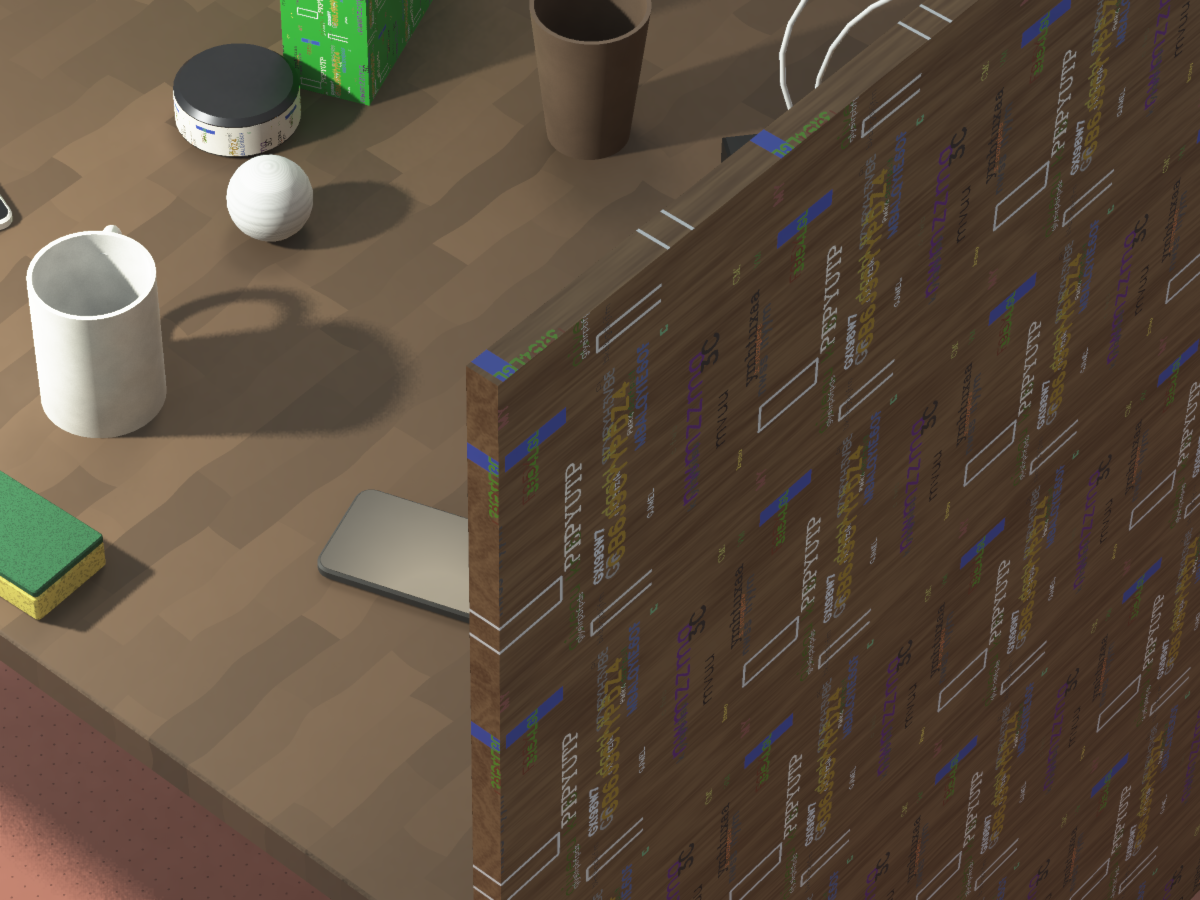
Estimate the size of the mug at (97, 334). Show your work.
Physical size ≈ 12.9 cm
Edges: (85, 232), (110, 436)
Size in the image = √((110 - 85)² + (436 - 232)²) = 206 px
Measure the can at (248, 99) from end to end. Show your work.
Physical size ≈ 8.4 cm
Edges: (174, 103), (299, 97)
Size in the image = √((299 - 174)² + (103 - 97)²) = 125 px
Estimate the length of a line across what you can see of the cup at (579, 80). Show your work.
Physical size ≈ 6.5 cm
Edges: (540, 80), (638, 80)
Size in the image = 638 - 540 = 98 px
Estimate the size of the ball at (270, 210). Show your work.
Physical size ≈ 5.6 cm
Edges: (270, 155), (270, 241)
Size in the image = 241 - 155 = 86 px
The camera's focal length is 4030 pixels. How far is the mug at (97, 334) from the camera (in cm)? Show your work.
Distance = focal length × physical size / size in the image = 4030 × 12.9 / 206 = 252.4 cm
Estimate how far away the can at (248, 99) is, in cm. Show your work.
Distance = focal length × physical size / size in the image = 4030 × 8.4 / 125 = 270.8 cm
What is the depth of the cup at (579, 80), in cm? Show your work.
Distance = focal length × physical size / size in the image = 4030 × 6.5 / 98 = 267.3 cm
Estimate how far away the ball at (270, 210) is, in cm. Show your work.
Distance = focal length × physical size / size in the image = 4030 × 5.6 / 86 = 262.4 cm
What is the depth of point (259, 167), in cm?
262.6
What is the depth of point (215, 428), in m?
2.54
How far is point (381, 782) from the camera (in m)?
2.35
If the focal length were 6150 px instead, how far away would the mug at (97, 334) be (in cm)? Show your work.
Distance = focal length × physical size / size in the image = 6150 × 12.9 / 206 = 385.1 cm
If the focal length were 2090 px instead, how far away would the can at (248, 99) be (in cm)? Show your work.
Distance = focal length × physical size / size in the image = 2090 × 8.4 / 125 = 140.4 cm
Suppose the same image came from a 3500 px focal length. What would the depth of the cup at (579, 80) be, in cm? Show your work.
Distance = focal length × physical size / size in the image = 3500 × 6.5 / 98 = 232.1 cm
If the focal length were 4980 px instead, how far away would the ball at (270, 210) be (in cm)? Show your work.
Distance = focal length × physical size / size in the image = 4980 × 5.6 / 86 = 324.3 cm
